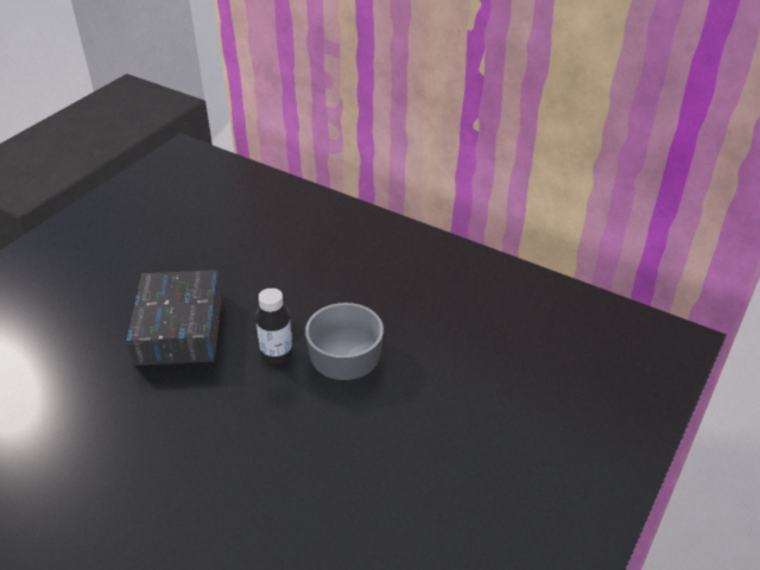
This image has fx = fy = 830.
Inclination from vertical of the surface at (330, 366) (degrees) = 6
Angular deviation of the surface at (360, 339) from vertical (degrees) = 90
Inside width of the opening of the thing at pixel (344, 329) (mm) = 95
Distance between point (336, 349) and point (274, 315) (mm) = 108
